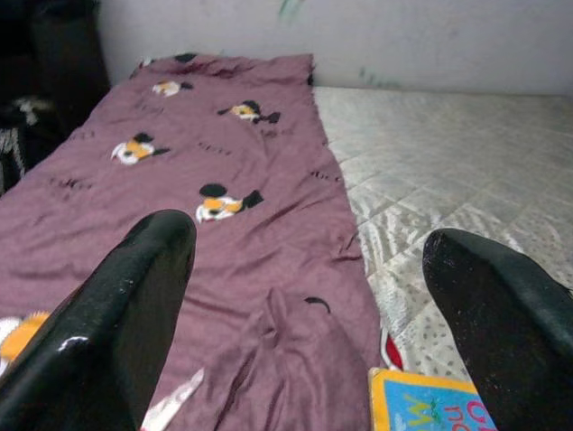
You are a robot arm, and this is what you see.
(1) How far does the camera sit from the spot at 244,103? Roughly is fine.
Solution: 1155 mm.
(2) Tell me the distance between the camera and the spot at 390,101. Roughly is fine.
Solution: 1323 mm.
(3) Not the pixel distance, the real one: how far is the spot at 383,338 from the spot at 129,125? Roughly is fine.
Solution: 852 mm.
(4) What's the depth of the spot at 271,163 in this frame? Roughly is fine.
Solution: 853 mm.
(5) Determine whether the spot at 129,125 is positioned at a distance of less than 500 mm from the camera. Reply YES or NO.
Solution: NO.
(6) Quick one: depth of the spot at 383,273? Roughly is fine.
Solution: 606 mm.
